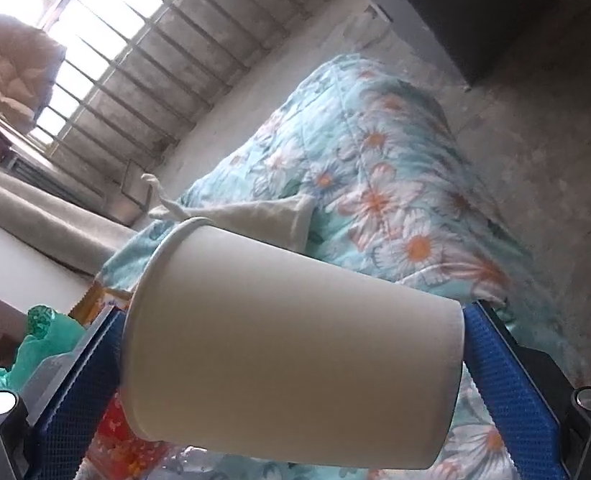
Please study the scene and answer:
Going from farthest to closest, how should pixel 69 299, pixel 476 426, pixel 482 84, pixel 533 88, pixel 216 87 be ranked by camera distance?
1. pixel 216 87
2. pixel 69 299
3. pixel 482 84
4. pixel 533 88
5. pixel 476 426

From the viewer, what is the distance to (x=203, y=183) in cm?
55.9

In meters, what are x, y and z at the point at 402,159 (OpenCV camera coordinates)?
(0.084, -0.062, 0.334)

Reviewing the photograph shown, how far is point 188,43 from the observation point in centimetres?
207.3

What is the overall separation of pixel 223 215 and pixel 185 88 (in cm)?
210.6

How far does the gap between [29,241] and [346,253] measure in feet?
4.772

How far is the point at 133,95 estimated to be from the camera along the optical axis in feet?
7.215

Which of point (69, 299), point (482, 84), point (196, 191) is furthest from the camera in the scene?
point (69, 299)

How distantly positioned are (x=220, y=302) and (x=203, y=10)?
88.81 inches

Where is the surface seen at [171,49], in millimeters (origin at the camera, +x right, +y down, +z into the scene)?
(-652, -979, 2076)

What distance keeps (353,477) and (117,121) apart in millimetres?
2436

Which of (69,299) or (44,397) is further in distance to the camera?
(69,299)

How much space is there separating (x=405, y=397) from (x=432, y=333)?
0.055 feet

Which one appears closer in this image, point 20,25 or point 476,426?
point 476,426

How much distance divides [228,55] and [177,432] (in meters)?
2.323

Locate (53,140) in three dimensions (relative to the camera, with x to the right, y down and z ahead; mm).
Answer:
(-1424, -551, 2263)

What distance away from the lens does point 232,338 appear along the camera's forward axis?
94mm

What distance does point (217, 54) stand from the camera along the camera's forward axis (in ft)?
7.039

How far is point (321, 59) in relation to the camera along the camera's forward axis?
5.533ft

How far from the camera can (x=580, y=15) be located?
2.664 feet

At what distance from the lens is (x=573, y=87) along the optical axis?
2.523ft

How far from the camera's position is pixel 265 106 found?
183.1 centimetres
